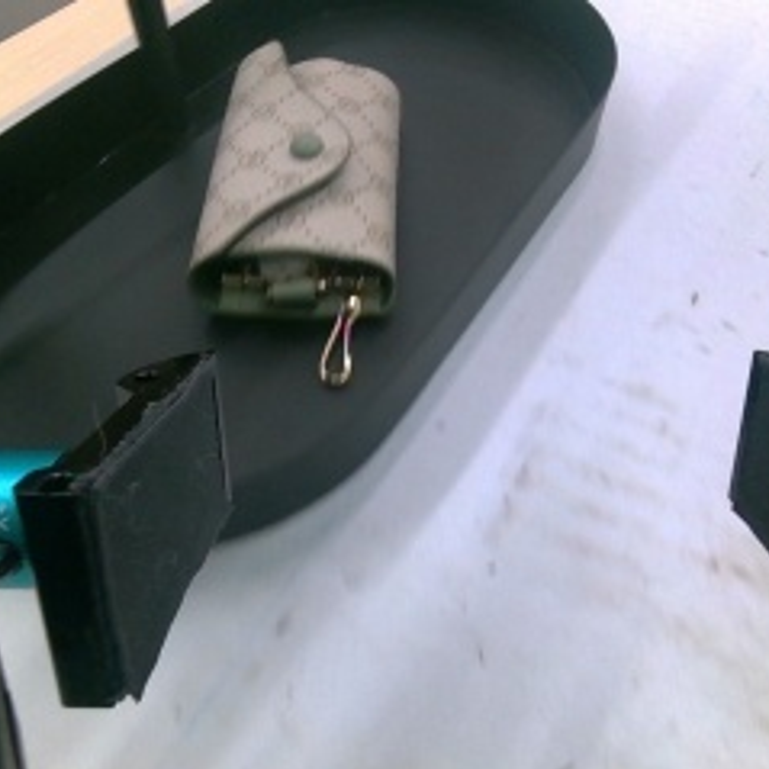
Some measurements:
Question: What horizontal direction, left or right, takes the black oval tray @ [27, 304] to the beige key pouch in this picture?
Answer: right

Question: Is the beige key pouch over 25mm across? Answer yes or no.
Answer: yes

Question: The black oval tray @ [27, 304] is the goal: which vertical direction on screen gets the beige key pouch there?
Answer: down

